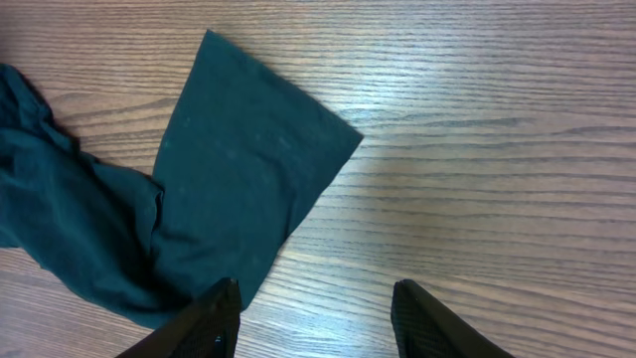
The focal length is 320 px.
In the pointing direction, the distance still to close between the jaws and the dark fabric at (140, 238) is 16.3 centimeters.
The left-right offset of the dark fabric at (140, 238) with respect to the end effector is 15.5 centimeters left.
